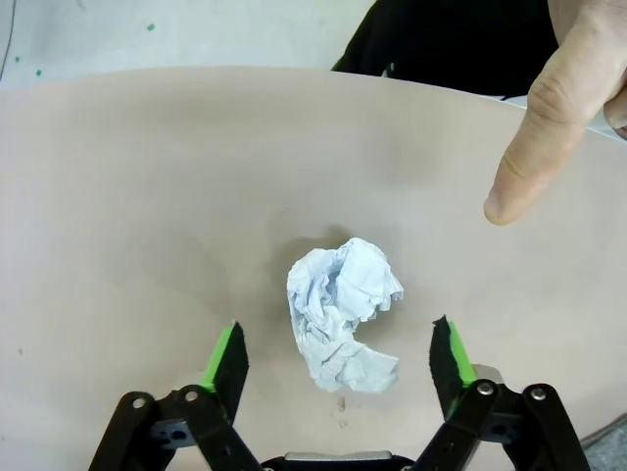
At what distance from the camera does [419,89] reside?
158 millimetres

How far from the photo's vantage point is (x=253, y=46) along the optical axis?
3.307 ft

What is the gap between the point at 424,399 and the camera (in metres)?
0.19

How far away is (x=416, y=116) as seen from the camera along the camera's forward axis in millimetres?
160

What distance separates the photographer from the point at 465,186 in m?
0.17

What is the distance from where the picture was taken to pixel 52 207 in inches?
5.47

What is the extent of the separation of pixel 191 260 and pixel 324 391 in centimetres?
9.7

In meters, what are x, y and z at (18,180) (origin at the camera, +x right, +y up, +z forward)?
(-0.151, 0.031, 0.133)

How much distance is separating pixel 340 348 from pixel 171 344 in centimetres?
8.4

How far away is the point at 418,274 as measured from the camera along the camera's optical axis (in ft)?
0.57

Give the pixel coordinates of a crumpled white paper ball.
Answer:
(343, 314)

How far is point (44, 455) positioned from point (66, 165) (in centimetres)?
19.6

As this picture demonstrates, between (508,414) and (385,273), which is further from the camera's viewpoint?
(385,273)

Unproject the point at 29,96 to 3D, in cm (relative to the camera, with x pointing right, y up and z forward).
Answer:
(-14.5, 7.3, 12.6)

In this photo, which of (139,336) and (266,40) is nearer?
(139,336)

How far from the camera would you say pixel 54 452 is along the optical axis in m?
0.16

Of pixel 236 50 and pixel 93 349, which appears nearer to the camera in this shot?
pixel 93 349

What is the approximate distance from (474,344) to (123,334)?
0.632ft
